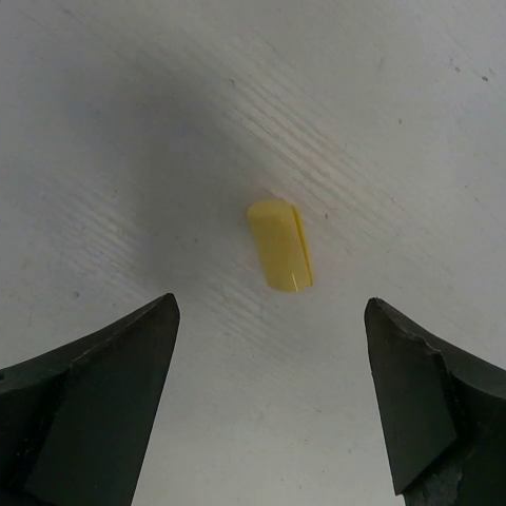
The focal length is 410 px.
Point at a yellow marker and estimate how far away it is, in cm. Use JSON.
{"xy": [274, 220], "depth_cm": 17.8}
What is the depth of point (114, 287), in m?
0.187
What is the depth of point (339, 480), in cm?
26.0
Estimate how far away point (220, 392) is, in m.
0.219
